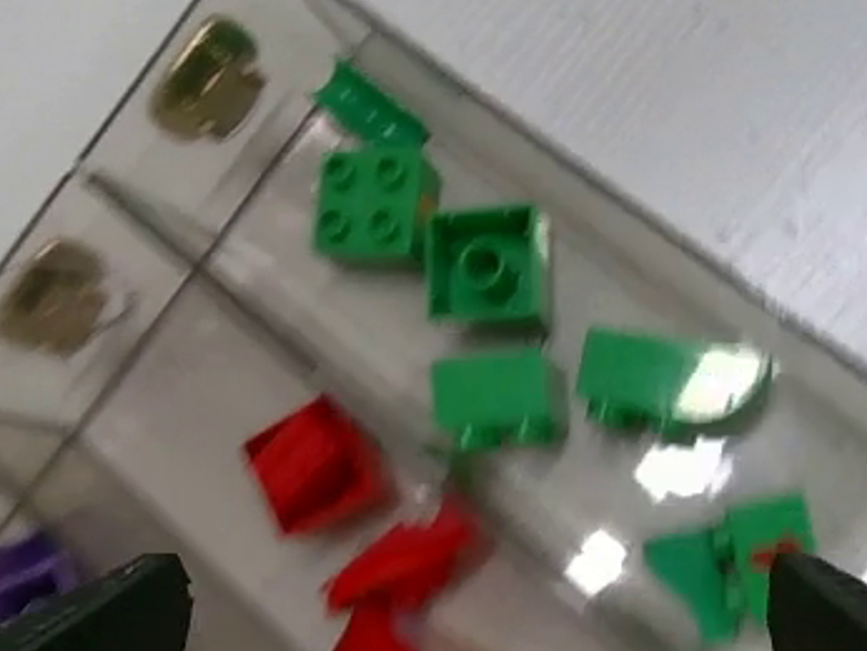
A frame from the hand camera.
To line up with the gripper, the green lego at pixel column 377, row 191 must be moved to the right in this image.
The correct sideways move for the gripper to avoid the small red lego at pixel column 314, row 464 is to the right.
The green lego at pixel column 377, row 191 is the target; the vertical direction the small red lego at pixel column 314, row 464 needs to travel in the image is up.
